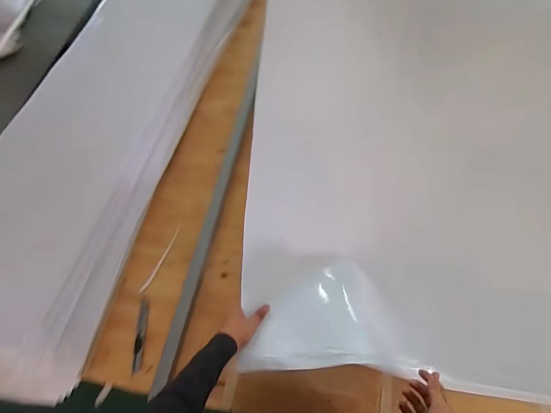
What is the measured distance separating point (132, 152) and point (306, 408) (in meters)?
0.700

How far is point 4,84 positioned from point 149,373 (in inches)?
35.27

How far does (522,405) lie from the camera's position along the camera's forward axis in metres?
0.653

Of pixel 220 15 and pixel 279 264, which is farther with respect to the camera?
pixel 220 15

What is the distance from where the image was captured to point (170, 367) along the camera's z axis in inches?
26.04

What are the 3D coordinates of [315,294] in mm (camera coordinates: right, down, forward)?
(88, 197, 704)

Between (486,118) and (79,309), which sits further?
(486,118)

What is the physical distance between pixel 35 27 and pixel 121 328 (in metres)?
1.011

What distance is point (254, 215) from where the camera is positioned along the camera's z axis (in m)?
0.704

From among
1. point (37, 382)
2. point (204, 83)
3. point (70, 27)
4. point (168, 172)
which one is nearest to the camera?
point (37, 382)

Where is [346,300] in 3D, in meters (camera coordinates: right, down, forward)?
(0.158, 0.210, 0.705)

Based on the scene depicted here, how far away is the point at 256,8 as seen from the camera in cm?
112.4

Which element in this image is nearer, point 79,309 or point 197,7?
point 79,309

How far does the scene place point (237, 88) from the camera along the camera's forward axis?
1019mm

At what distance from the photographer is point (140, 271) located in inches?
29.69

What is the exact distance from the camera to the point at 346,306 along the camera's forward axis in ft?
2.293

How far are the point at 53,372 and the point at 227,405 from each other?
0.347 metres

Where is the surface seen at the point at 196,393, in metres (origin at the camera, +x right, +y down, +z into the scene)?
(-0.120, 0.284, 0.479)

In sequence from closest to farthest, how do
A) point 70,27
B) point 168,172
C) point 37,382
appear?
point 37,382
point 168,172
point 70,27

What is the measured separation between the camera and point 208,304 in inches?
28.60

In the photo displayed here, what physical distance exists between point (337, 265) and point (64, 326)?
582mm

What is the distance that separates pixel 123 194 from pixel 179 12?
32.80 inches

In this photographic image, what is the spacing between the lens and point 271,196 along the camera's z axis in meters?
0.714
